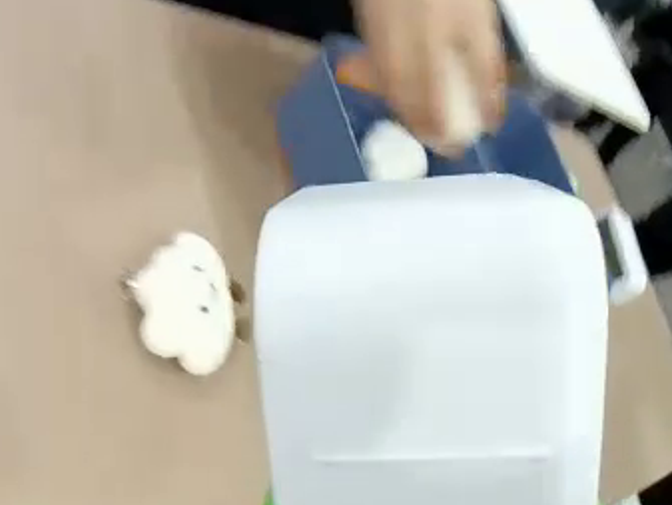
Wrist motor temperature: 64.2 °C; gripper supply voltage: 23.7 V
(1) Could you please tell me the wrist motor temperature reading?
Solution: 64.2 °C
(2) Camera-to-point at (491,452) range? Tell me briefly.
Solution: Around 9.3 cm.
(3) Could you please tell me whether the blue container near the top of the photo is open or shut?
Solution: Open
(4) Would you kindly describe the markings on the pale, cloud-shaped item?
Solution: Small dark face-like marks
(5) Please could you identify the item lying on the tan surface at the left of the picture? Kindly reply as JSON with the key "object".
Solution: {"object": "white cloud-shaped plush toy"}
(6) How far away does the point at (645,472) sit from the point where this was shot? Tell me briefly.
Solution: Close to 88.3 cm.
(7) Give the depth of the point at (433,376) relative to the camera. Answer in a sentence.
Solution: The point at (433,376) sits about 9.3 cm away.
